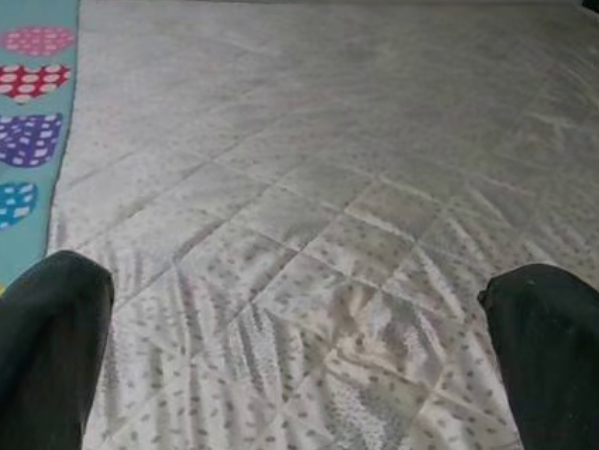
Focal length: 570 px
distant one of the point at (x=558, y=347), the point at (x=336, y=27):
the point at (x=336, y=27)
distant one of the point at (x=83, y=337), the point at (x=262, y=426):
the point at (x=262, y=426)
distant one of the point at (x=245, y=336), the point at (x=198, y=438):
the point at (x=245, y=336)
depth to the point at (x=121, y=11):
1.169 meters
